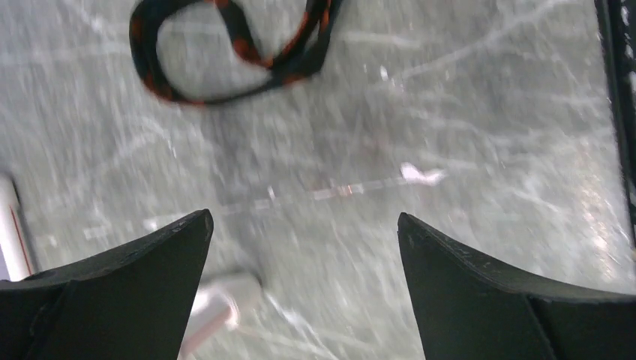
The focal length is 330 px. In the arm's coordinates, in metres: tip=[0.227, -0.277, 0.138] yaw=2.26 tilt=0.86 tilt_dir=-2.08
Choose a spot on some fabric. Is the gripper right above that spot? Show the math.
Fabric: pixel (295, 64)
Going straight down, the gripper lands at: (371, 189)
Error right in the picture ≈ -0.063 m
Error up in the picture ≈ 0.103 m
Picture right, in the arm's axes = (cos(yaw), sin(yaw)) = (cos(2.26), sin(2.26)) = (-0.636, 0.772)
Picture up, in the arm's axes = (-sin(yaw), cos(yaw)) = (-0.772, -0.636)
Move = error right × picture right + error up × picture up = -0.063 × (-0.636, 0.772) + 0.103 × (-0.772, -0.636) = (-0.039, -0.114) m
Target = tip + move = (0.227, -0.277) + (-0.039, -0.114) = (0.188, -0.391) m
Distance to move = √((-0.039)² + (-0.114)²) = 0.120 m
Lined up (within 0.02 m)? 0.120 ≥ 0.02, so no
